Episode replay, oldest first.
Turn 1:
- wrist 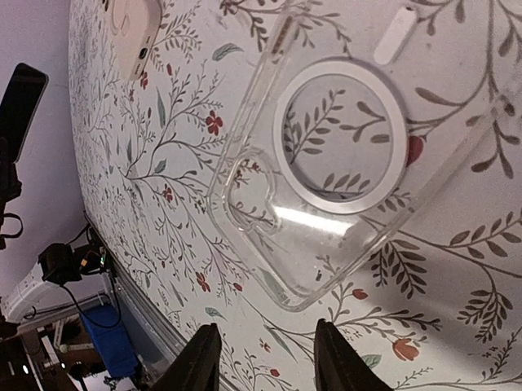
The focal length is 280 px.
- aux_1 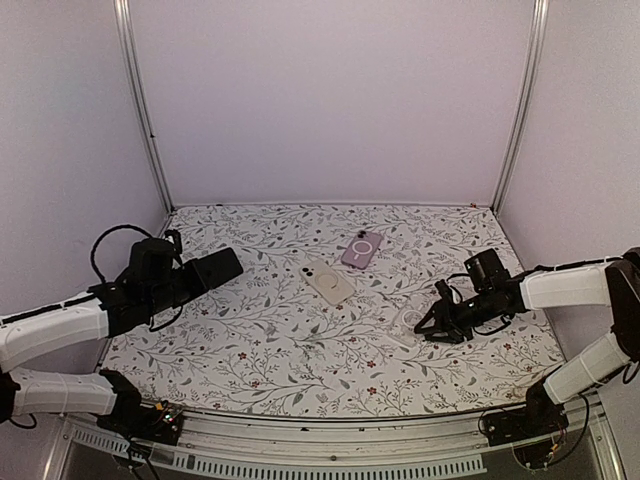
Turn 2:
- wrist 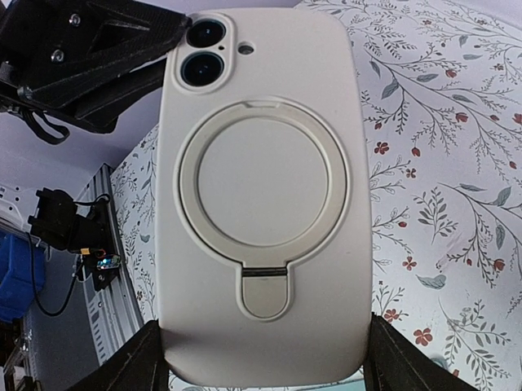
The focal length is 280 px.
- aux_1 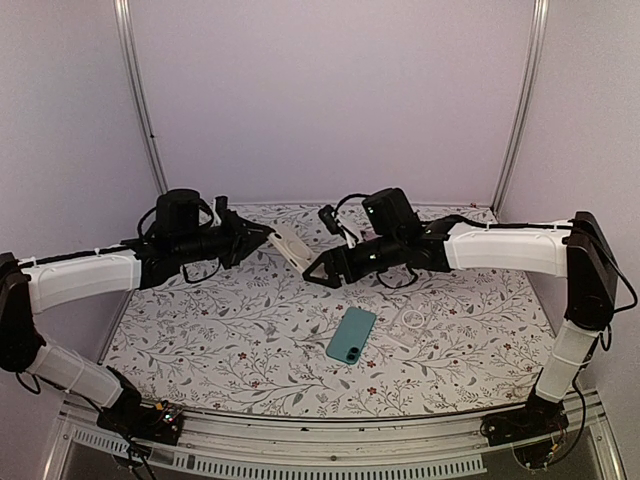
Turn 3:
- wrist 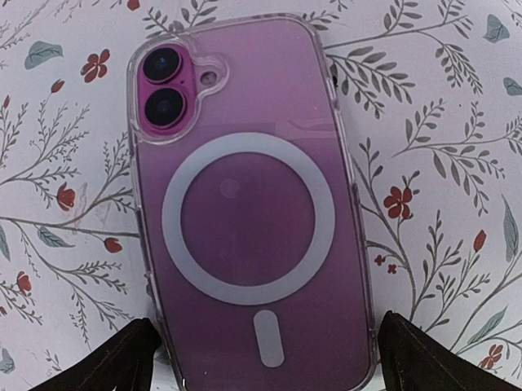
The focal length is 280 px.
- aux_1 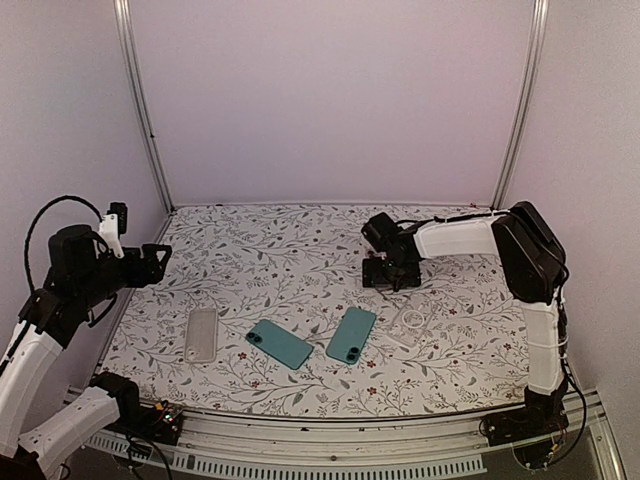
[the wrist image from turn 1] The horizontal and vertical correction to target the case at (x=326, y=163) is 0.02 metres to the right and 0.05 metres up.
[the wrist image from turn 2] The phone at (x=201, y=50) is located 0.11 metres from the end effector's fingertips.
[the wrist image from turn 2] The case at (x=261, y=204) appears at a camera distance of 0.09 metres.
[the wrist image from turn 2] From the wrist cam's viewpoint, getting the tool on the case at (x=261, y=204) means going up.
